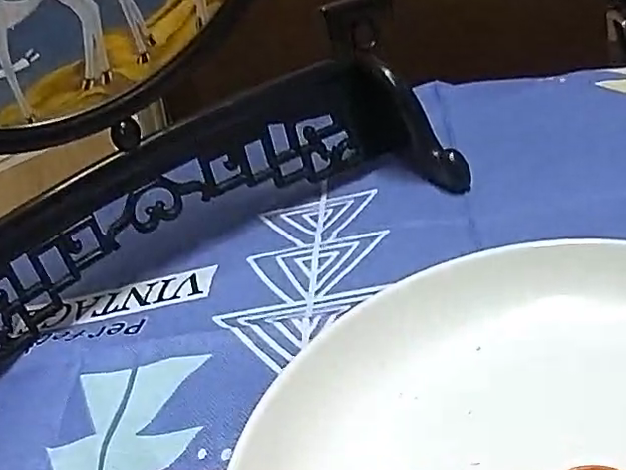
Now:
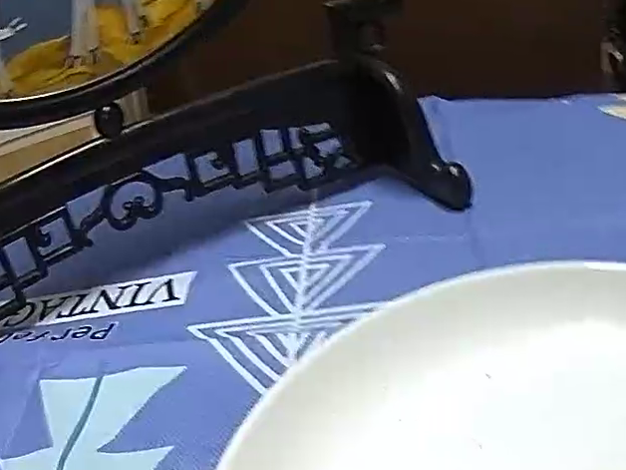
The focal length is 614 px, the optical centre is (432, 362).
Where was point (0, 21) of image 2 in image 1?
[15, 53]
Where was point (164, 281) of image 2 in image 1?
[189, 277]
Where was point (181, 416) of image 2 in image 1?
[210, 399]
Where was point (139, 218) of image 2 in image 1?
[161, 220]
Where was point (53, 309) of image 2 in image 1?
[87, 309]
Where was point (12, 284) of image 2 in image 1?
[48, 290]
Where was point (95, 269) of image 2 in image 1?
[124, 270]
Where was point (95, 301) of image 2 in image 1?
[125, 299]
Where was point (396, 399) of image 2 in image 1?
[395, 374]
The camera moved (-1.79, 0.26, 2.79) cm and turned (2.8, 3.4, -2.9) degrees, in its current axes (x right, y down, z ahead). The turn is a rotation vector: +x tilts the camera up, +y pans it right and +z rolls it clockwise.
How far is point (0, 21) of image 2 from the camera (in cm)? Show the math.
Match in image 1: (15, 53)
Lens distortion: too large to triangulate
Estimated depth ≈ 22.3 cm
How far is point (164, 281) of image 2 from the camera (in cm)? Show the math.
Match in image 1: (189, 277)
Lens distortion: too large to triangulate
Estimated depth ≈ 34.5 cm
